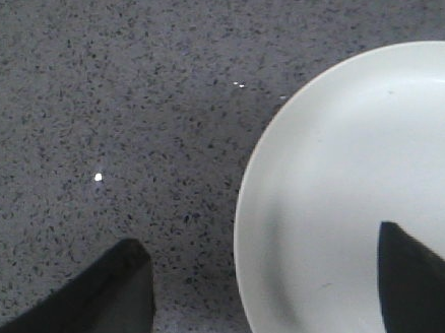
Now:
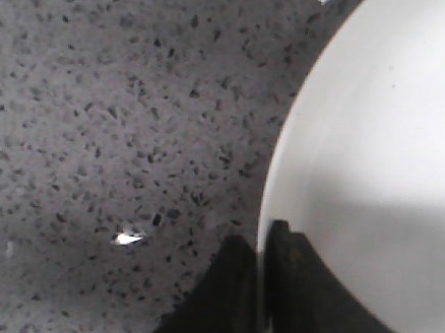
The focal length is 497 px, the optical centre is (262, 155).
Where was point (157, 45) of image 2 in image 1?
[191, 118]
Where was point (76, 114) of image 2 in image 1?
[144, 155]
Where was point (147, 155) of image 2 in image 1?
[182, 178]
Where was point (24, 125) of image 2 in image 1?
[115, 162]
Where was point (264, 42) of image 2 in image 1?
[250, 116]
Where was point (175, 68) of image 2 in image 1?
[200, 131]
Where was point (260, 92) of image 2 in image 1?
[247, 143]
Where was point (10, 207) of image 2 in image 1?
[102, 208]
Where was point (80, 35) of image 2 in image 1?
[150, 113]
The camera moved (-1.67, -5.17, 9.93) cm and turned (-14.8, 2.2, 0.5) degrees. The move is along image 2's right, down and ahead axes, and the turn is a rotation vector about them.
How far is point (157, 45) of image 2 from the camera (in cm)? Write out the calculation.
Match in image 1: (191, 118)
Lens distortion: small
Corrected for the turn = (191, 118) rotated by (14.8, -2.2, -0.5) degrees = (166, -17)
Shift in y = -17 - 45 = -62 px
Pixels from centre = -17 - 155 = -172 px
Depth = (focal length * move down - pixels from centre * move ahead) / shift = (497 * (-5.17) - (-172) * 9.93) / (-62) = (-2569.49 - (-1707.96)) / (-62) = -861.53 / (-62) = 13.9 cm
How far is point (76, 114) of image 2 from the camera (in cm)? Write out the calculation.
Match in image 1: (144, 155)
Lens distortion: small
Corrected for the turn = (144, 155) rotated by (14.8, -2.2, -0.5) degrees = (119, 24)
Shift in y = 24 - 114 = -90 px
Pixels from centre = 24 - 155 = -131 px
Depth = (focal length * move down - pixels from centre * move ahead) / shift = (497 * (-5.17) - (-131) * 9.93) / (-90) = (-2569.49 - (-1300.83)) / (-90) = -1268.66 / (-90) = 14.1 cm
